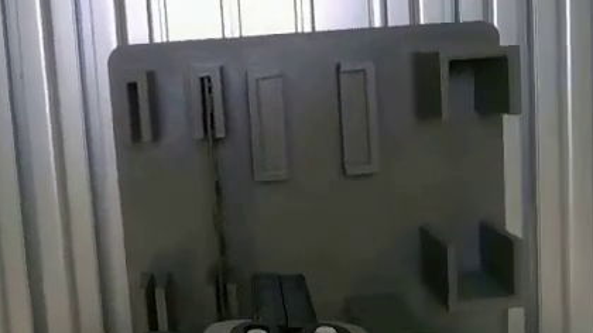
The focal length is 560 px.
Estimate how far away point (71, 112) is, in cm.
30.3
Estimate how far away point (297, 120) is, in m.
0.295
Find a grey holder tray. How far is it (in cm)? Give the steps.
Pixel: (357, 140)
Edges: (121, 196), (503, 170)
Size in pixels = √((503 − 121)² + (196 − 170)²) = 383 px
Physical size ≈ 20.6 cm
Distance from the camera = focal length × physical size / size in pixels = 560 × 20.6 / 383 = 30.1 cm
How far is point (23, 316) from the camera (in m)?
0.309
